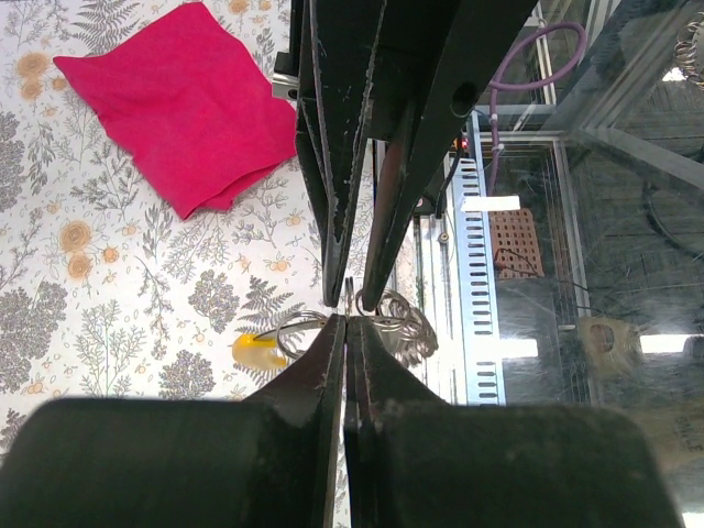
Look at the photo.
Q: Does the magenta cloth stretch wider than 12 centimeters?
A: Yes.
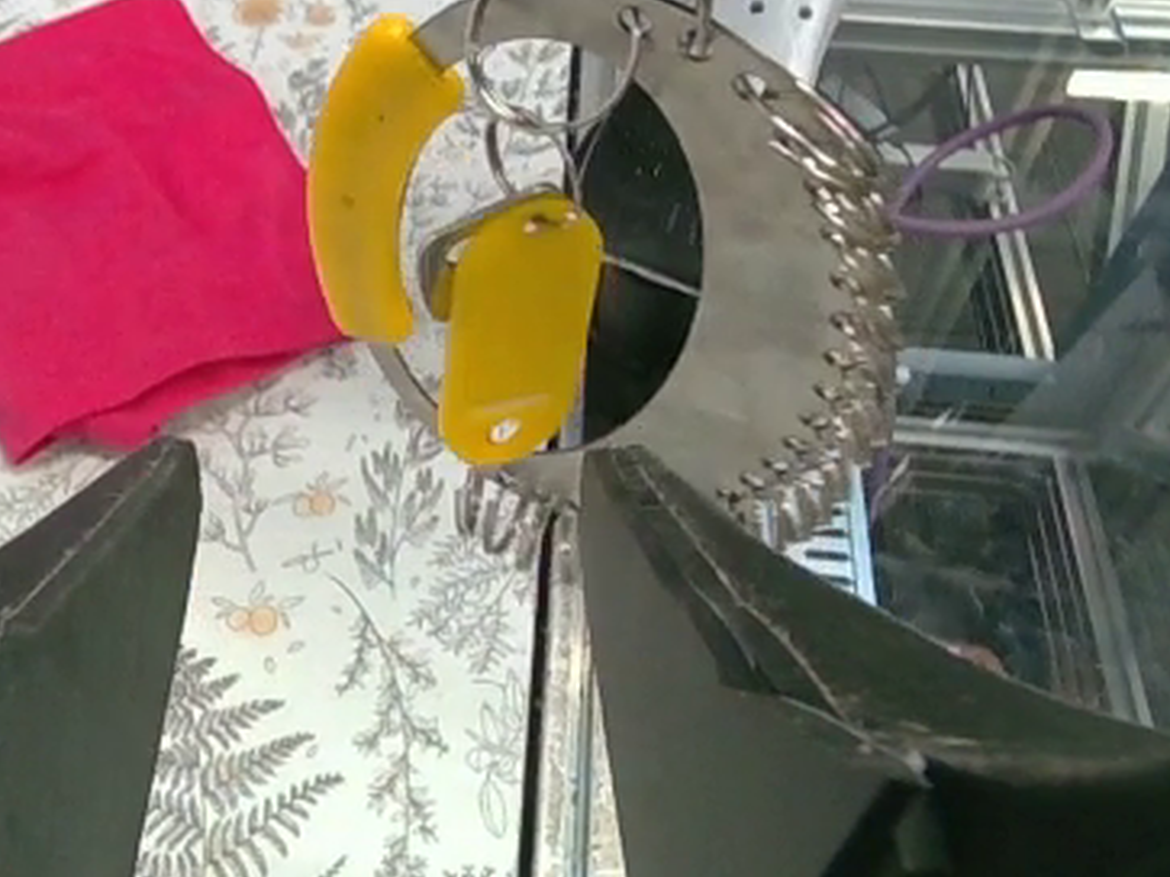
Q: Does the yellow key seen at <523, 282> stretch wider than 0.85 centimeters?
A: Yes.
